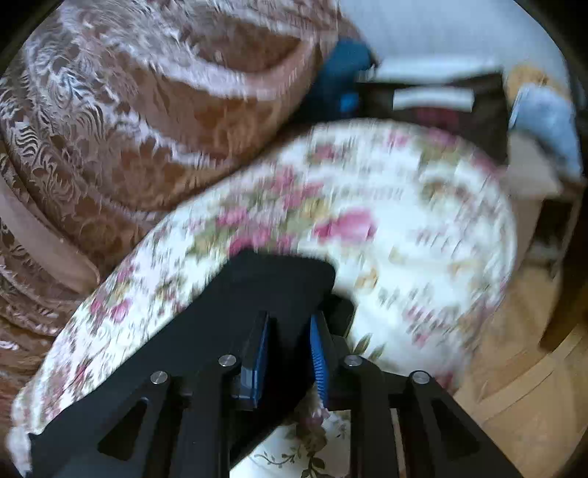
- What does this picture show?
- A black gripper reaches toward a dark piece of cloth lying on a white floral-print cover, with brown patterned fabric behind it.
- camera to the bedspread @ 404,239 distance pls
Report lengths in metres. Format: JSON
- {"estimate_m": 0.186}
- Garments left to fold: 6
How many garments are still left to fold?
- There are 6 garments left to fold.
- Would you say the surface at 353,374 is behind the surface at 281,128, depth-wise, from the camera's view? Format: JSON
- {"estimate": false}
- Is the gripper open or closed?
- Slightly open
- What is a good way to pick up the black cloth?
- Pinch a raised fold gently
